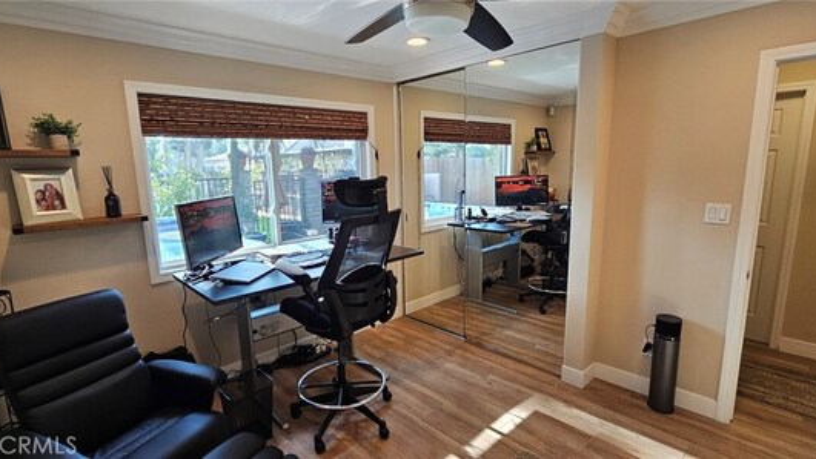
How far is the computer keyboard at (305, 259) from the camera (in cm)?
285.7
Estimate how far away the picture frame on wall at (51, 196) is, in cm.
214.3
